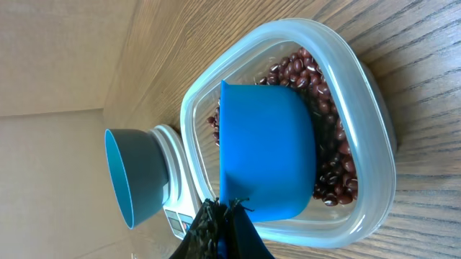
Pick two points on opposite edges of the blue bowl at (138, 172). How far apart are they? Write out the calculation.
Real size ≈ 13.9 cm
Opposite edges: (128, 129), (149, 217)
Size in pixels = √((149 − 128)² + (217 − 129)²) = 90 px
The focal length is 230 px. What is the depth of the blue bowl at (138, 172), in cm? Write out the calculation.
Depth = focal length × real size / size in pixels = 230 × 13.9 / 90 = 35.5 cm
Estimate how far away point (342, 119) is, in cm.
9.1
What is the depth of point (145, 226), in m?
0.747
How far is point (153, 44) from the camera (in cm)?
43.4
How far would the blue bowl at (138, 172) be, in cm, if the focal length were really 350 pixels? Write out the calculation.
Depth = focal length × real size / size in pixels = 350 × 13.9 / 90 = 54.1 cm
